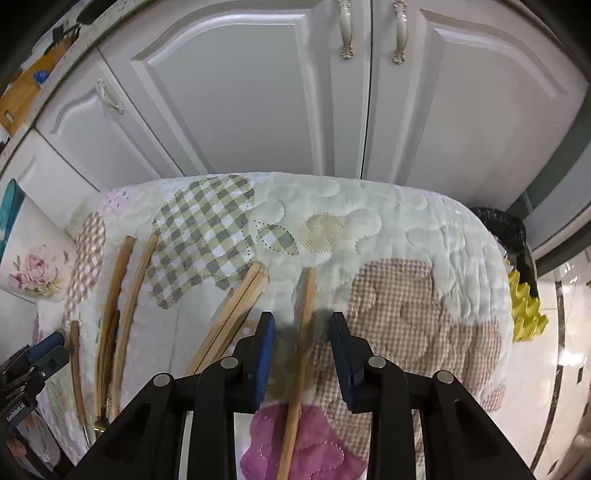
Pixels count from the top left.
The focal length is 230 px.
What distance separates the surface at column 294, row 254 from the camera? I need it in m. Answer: 0.142 m
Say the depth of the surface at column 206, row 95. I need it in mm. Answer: 297 mm
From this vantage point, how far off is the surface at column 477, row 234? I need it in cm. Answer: 13.1 cm
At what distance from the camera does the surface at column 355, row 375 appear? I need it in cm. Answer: 7.3 cm
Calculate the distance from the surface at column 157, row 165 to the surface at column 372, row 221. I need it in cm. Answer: 58.8 cm
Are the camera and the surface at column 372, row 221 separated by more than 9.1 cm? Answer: yes
